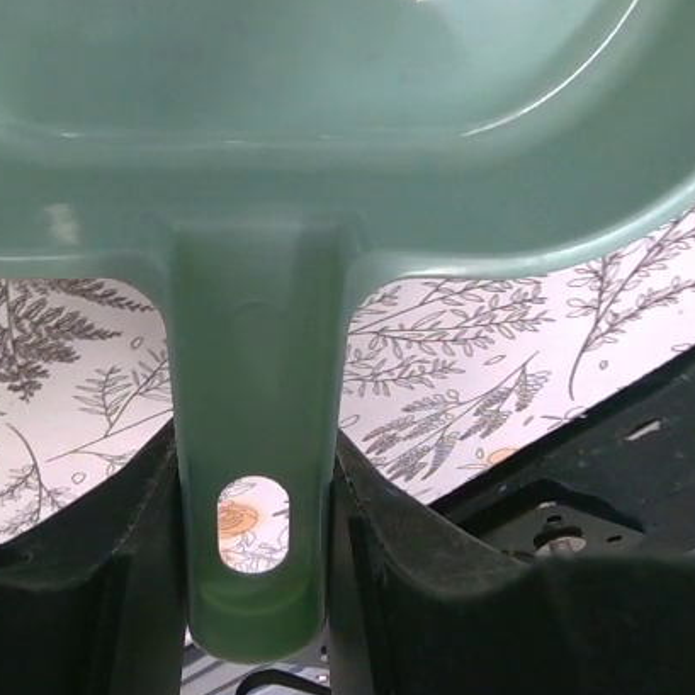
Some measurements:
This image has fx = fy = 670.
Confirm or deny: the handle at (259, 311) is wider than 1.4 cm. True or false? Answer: true
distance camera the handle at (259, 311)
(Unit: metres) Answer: 0.099 m.
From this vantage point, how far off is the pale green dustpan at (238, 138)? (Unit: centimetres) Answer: Estimated at 11.9 cm.
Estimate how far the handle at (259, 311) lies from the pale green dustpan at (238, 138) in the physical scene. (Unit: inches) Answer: Somewhere around 1.5 in.
